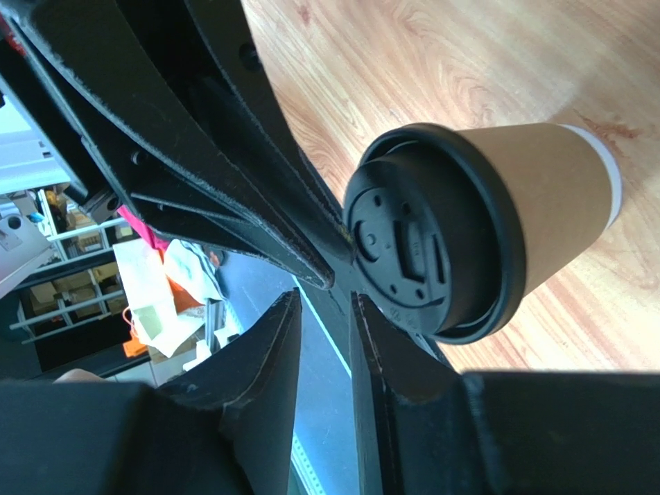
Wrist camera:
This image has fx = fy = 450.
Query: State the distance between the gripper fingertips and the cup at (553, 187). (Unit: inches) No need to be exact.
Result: around 4 inches
